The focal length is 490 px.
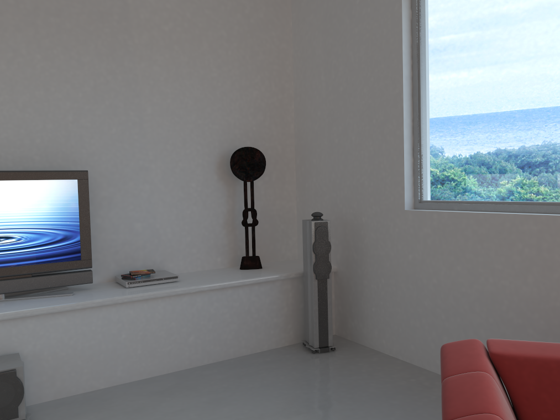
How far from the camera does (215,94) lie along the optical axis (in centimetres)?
456

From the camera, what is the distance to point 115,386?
3529 millimetres

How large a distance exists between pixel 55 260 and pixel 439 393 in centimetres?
289

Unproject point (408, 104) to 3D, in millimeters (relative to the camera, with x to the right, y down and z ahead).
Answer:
(993, -816, 3796)

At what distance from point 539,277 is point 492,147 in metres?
0.91

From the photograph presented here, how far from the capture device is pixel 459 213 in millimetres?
3382

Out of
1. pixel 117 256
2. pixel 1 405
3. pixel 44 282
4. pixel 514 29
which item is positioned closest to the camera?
pixel 1 405

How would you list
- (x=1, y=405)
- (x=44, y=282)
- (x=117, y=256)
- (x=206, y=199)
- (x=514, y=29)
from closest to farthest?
1. (x=1, y=405)
2. (x=514, y=29)
3. (x=44, y=282)
4. (x=117, y=256)
5. (x=206, y=199)

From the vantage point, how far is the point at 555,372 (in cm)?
183

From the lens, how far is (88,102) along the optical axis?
3963mm

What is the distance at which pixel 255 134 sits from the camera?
480 centimetres

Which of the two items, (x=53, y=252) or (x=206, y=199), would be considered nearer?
(x=53, y=252)

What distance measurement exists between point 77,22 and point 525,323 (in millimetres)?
3916

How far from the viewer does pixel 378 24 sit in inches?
155

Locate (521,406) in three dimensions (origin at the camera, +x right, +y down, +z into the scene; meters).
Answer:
(0.90, 0.73, 1.82)

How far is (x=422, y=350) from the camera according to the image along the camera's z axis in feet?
12.2

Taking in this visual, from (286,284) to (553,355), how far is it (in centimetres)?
263

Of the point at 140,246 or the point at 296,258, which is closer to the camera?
the point at 140,246

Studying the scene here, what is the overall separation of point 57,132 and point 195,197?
127 centimetres

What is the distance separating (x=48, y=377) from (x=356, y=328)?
2.47 meters

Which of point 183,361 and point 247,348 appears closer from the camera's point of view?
point 183,361

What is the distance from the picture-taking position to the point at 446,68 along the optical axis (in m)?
3.57

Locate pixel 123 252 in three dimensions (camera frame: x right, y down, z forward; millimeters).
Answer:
(-1326, 357, 4141)
